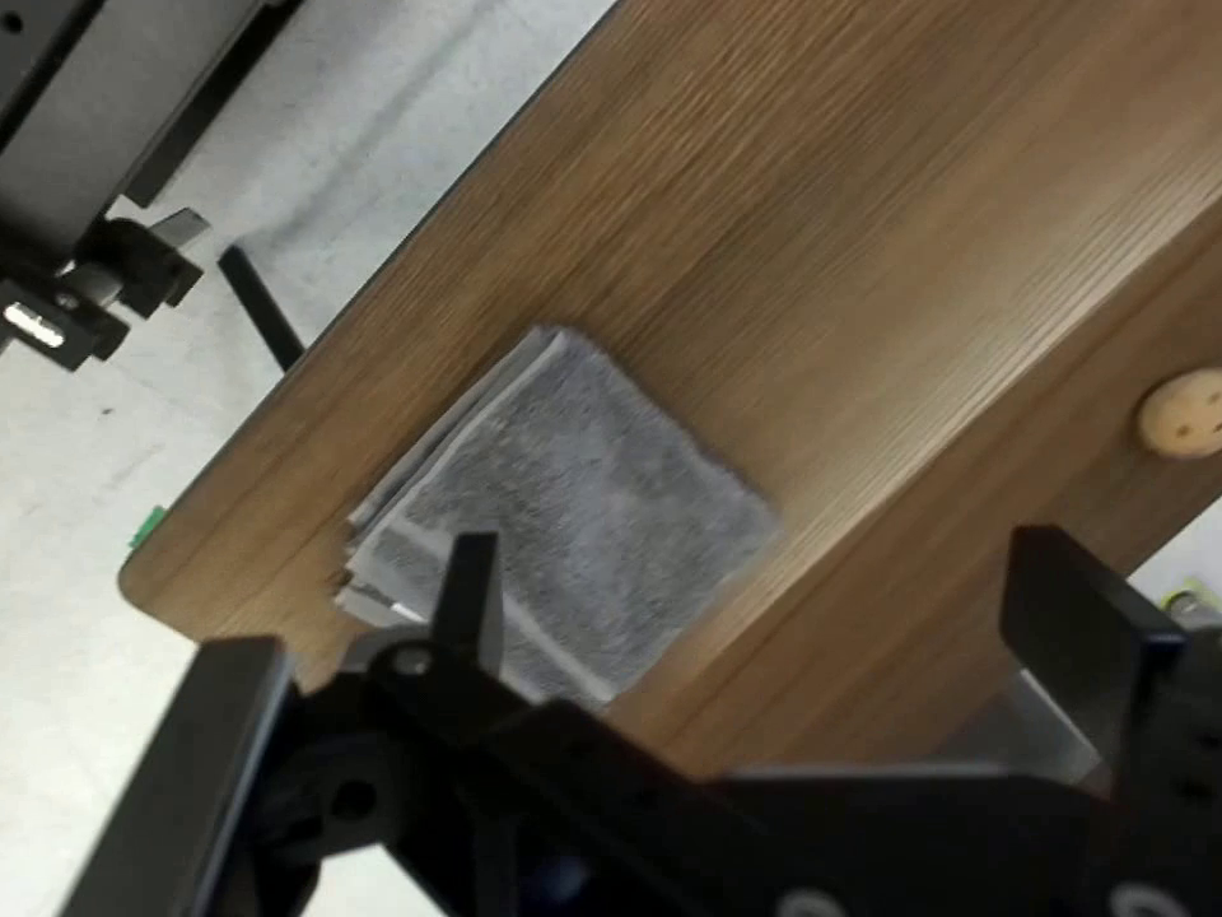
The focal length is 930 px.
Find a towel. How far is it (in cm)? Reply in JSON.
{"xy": [553, 462], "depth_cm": 44.8}
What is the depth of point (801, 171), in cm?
43.5
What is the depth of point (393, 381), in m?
0.444
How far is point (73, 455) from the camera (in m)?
1.123
